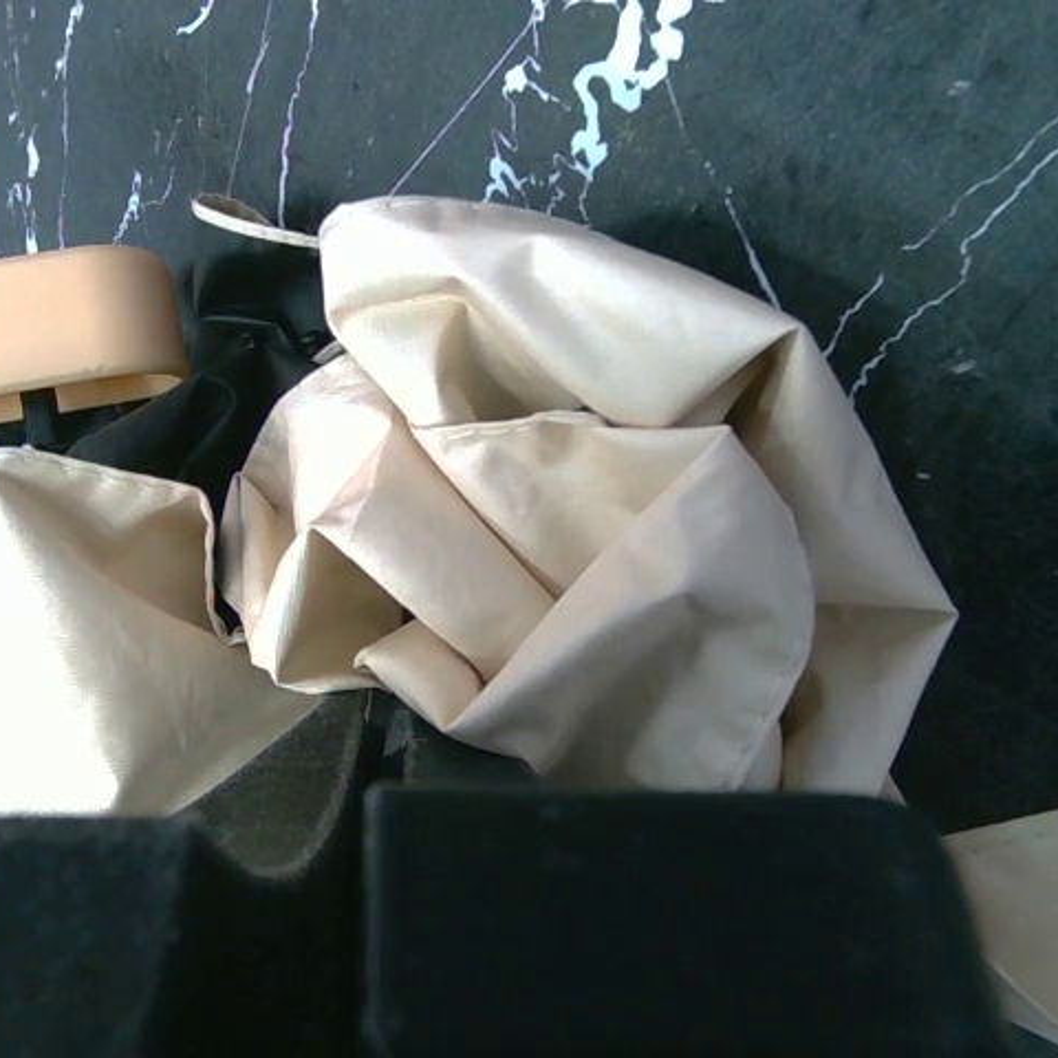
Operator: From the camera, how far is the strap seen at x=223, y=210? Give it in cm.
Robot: approx. 15.5 centimetres
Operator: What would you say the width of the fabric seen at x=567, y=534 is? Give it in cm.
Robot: approx. 4.8 centimetres
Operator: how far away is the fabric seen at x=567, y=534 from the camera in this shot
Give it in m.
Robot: approx. 0.096 metres
